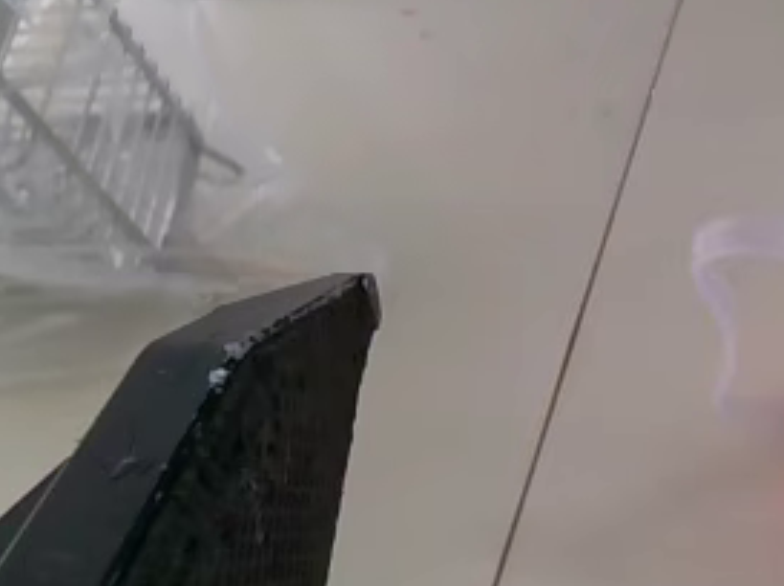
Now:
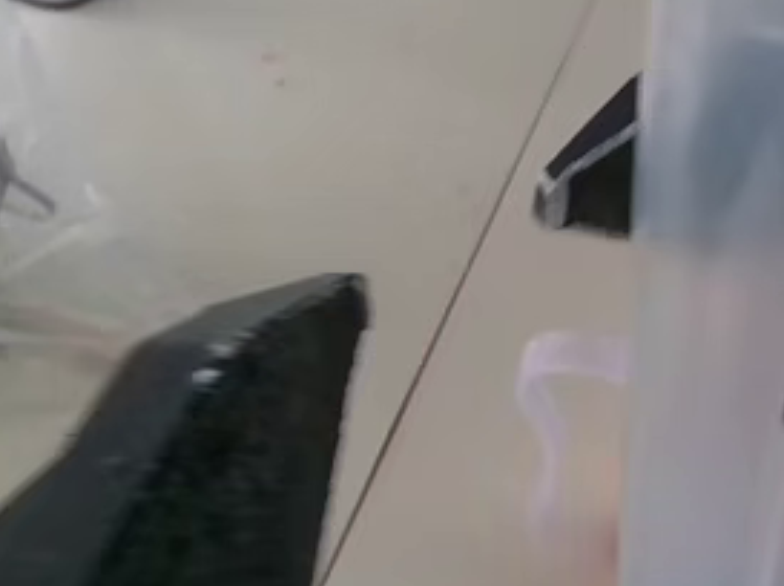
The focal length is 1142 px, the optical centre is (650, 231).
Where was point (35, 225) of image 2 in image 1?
[229, 189]
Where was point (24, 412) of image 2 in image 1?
hidden
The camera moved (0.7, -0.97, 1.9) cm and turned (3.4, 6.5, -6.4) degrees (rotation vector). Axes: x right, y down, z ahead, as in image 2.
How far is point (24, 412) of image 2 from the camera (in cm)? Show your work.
Match in image 1: hidden, so can't triangulate
Estimated depth ~ 35.2 cm
